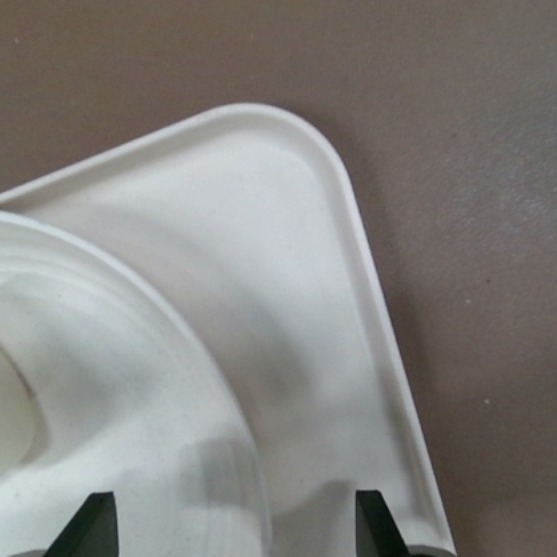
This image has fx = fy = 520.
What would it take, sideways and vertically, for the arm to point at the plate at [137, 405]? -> 1.4 inches to the left; 1.1 inches up
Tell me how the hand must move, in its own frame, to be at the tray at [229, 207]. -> 0.1 inches to the left; 3.8 inches up; 0.5 inches forward
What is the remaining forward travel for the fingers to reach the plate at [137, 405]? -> About 0.7 inches
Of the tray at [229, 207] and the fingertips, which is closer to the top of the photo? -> The tray at [229, 207]
